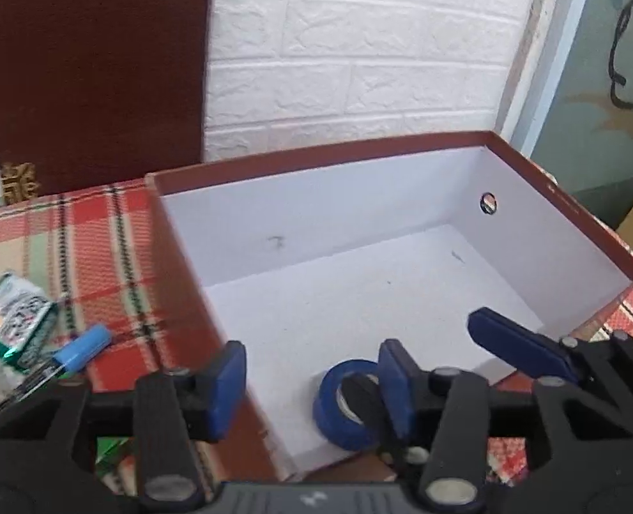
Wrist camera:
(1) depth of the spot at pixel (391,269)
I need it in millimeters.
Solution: Maybe 389 millimeters.
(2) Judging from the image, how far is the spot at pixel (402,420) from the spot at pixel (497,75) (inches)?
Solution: 26.3 inches or so.
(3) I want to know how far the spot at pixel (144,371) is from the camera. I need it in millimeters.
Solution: Maybe 284 millimeters.
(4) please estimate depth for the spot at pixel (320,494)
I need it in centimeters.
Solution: 6.2 centimeters, roughly.
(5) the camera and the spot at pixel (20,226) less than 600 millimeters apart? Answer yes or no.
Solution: Yes
